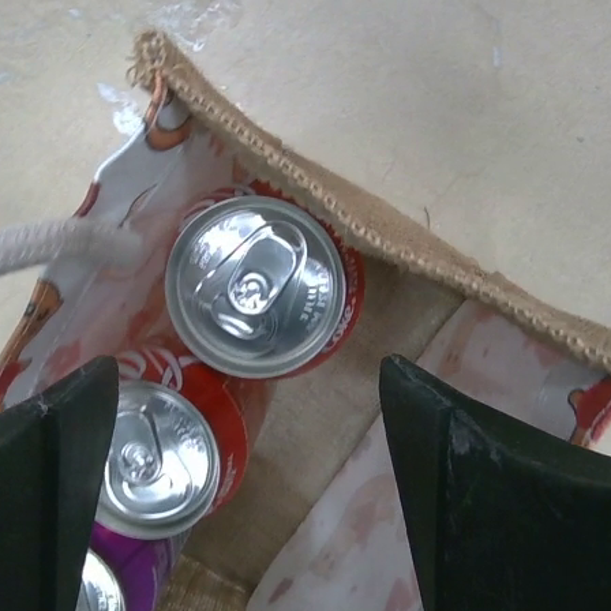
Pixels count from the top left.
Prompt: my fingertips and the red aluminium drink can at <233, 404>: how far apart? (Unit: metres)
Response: 0.034

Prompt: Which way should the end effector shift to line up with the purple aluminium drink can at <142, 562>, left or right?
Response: left

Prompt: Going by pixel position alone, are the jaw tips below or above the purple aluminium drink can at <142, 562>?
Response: above

